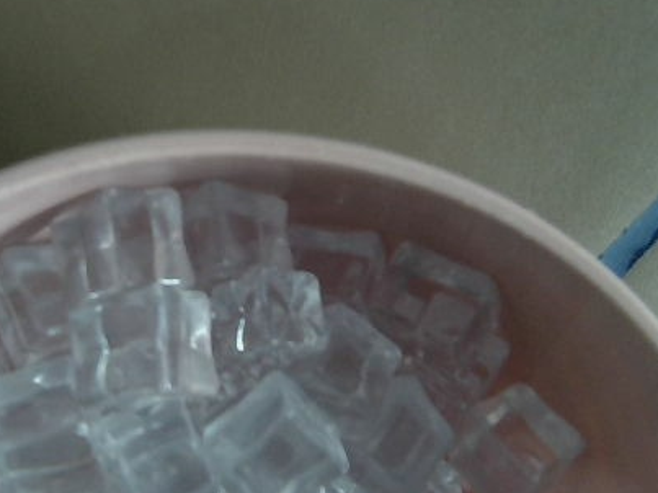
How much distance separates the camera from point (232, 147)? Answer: Point (232, 147) is at a depth of 11.7 cm.
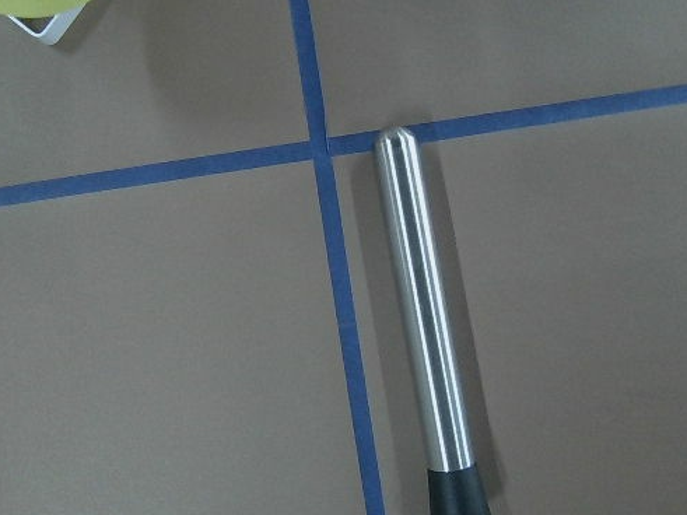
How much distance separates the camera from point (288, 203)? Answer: Point (288, 203) is at a depth of 34.4 cm.
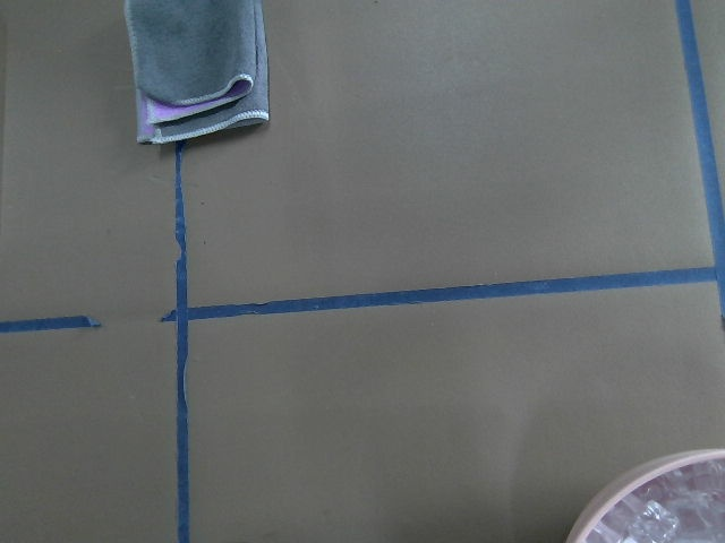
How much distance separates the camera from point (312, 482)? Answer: Point (312, 482) is at a depth of 39.4 cm.
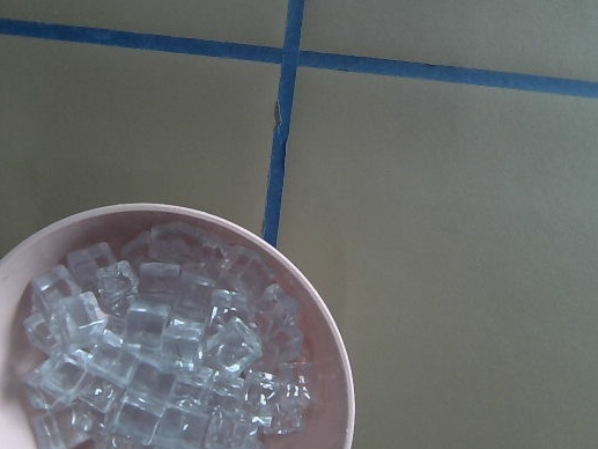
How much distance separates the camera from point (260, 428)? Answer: Point (260, 428) is at a depth of 31.5 cm.
